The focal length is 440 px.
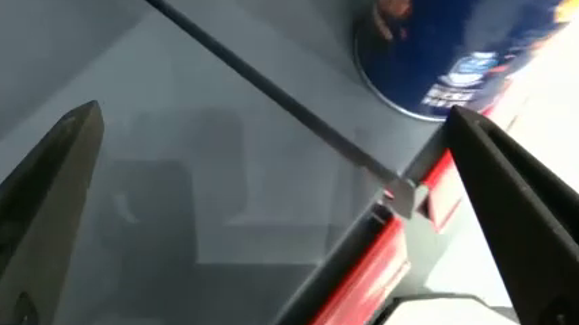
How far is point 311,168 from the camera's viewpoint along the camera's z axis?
0.599 feet

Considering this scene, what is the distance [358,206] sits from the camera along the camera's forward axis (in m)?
0.178

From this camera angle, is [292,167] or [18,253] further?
[292,167]

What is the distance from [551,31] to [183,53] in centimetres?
13.8

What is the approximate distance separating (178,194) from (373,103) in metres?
0.090

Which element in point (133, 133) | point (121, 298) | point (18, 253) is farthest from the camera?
point (133, 133)

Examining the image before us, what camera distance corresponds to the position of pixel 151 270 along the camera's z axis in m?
0.165

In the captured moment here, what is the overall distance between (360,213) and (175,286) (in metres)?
0.074

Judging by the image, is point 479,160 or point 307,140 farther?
point 307,140

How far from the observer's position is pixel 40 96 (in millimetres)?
185

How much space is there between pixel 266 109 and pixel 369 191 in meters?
0.054

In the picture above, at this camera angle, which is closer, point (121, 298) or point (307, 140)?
point (121, 298)

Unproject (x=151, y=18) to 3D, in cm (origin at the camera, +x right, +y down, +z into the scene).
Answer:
(-6.5, -6.8, 20.3)

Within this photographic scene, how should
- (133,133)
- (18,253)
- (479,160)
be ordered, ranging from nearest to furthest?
(18,253) < (479,160) < (133,133)

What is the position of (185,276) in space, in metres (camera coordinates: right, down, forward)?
(-0.039, 0.042, 0.165)

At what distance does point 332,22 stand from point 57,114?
13.0cm

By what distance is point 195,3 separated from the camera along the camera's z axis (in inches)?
8.15

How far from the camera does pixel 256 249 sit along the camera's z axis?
0.170m

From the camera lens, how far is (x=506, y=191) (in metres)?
0.105

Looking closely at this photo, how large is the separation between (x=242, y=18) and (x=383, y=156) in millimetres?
90

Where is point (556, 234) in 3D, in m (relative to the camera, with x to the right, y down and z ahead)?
(0.050, 0.013, 0.091)

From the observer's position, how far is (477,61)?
151mm

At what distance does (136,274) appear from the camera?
0.164m
